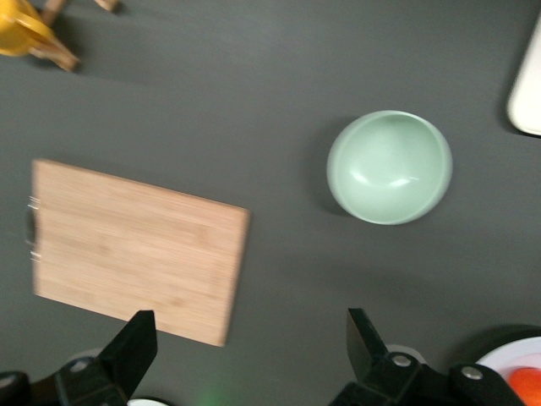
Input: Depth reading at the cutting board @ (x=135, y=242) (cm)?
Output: 50.3
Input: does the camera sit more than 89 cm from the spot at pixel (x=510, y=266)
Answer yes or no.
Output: No
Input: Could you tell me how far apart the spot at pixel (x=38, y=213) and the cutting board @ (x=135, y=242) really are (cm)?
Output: 16.7
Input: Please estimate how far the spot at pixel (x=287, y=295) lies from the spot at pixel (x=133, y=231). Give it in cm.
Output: 25.5
